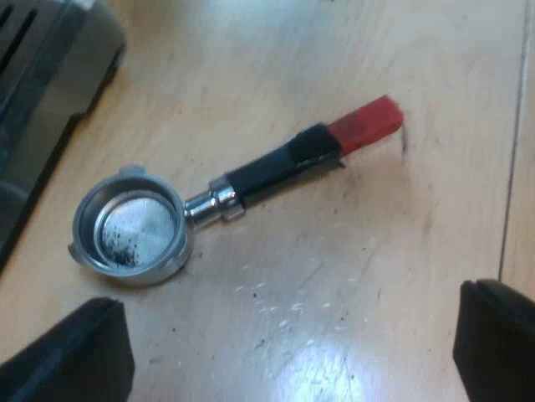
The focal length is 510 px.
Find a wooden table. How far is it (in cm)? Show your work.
Location: (334, 275)
Edges: (40, 200), (505, 200)
Apparent span = 505 - 40 = 465 px
Actual span: about 29.2 cm
Distance = focal length * actual span / apparent span = 510 * 29.2 / 465 = 32.0 cm
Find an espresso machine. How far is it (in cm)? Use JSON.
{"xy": [46, 75], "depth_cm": 29.7}
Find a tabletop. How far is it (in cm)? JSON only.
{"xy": [512, 167], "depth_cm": 33.3}
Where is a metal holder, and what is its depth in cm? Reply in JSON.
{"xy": [134, 230], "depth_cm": 29.3}
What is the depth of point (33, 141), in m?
0.294
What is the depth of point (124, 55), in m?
0.368
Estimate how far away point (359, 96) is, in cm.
35.5
